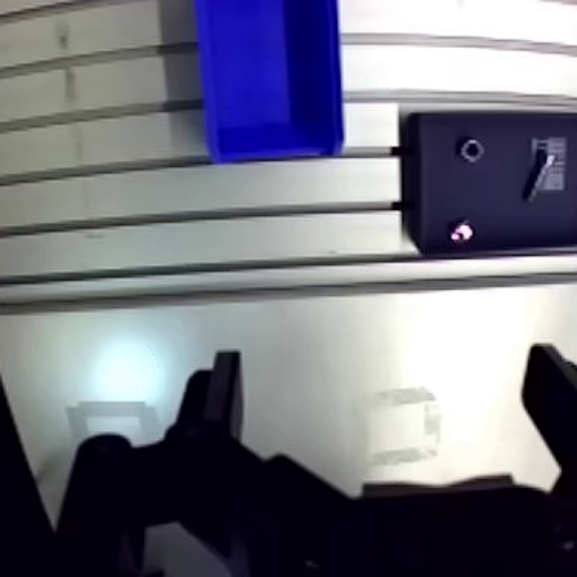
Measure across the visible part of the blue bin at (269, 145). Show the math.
Actual span: about 10.3 cm
Edge pixels: (201, 82), (342, 74)
Apparent span = sqrt((342 - 201)^2 + (82 - 74)^2) = 141 px
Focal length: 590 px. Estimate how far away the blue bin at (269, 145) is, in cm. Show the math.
Depth = focal length * actual span / apparent span = 590 * 10.3 / 141 = 43.1 cm
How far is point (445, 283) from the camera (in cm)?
55.1
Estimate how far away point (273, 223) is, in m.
0.53
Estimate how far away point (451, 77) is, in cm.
47.8
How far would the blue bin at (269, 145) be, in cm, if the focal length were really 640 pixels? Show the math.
Depth = focal length * actual span / apparent span = 640 * 10.3 / 141 = 46.8 cm
